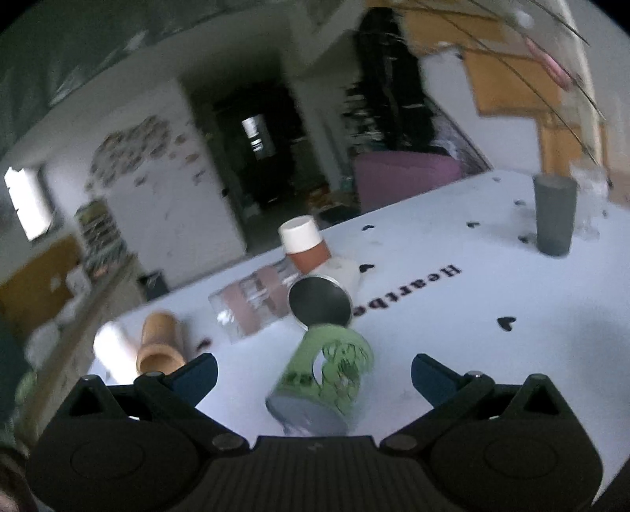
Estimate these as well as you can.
**Which of the two gets the smaller horizontal pixel coordinate, the brown tube cup located at column 305, row 246 or the grey tumbler located at column 556, row 192?**
The brown tube cup

**Taking min over x of the image's centre point and the grey tumbler located at column 556, row 192, which would be picked, the object or the centre?**
The centre

**To bring the camera into contact with one of the grey tumbler located at column 556, row 192 or the brown tube cup located at column 305, row 246, which needs less travel?**
The grey tumbler

